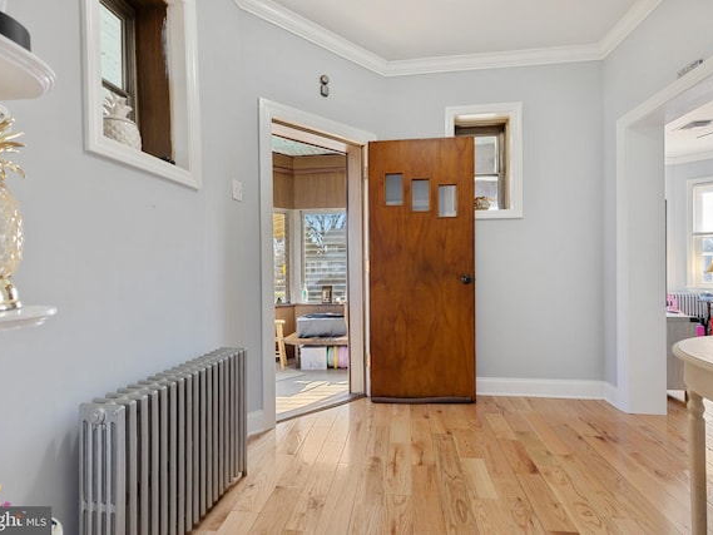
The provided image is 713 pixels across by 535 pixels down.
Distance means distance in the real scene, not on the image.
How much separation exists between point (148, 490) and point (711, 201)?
758cm

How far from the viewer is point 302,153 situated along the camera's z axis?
222 inches

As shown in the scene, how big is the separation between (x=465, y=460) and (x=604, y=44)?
2.98 meters

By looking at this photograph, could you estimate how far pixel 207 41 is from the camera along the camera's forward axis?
215cm

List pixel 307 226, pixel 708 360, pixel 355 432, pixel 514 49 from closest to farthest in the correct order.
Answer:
pixel 708 360 → pixel 355 432 → pixel 514 49 → pixel 307 226

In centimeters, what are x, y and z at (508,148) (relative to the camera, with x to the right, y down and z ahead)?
(122, -96, 337)

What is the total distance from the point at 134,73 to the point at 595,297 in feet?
10.7

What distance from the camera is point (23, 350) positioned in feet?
3.60

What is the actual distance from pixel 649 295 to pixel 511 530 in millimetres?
2003

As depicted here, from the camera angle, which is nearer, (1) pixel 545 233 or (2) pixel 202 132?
(2) pixel 202 132

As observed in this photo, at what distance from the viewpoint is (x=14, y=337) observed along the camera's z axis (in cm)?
107

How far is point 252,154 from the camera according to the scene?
260 centimetres

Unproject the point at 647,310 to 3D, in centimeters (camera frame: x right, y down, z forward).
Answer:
(194, 28, 277)

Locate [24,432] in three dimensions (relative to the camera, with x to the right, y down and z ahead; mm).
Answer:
(-844, 421, 1096)

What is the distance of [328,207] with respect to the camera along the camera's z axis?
18.6 feet

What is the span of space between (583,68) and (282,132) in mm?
2288

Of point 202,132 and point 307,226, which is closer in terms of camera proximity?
point 202,132

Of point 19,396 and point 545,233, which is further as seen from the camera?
point 545,233

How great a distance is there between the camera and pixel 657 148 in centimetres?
275

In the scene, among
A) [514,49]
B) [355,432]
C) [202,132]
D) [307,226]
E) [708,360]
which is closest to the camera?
[708,360]

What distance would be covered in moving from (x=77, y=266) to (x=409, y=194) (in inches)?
91.8

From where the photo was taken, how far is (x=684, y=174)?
614cm

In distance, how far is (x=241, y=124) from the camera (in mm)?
2501
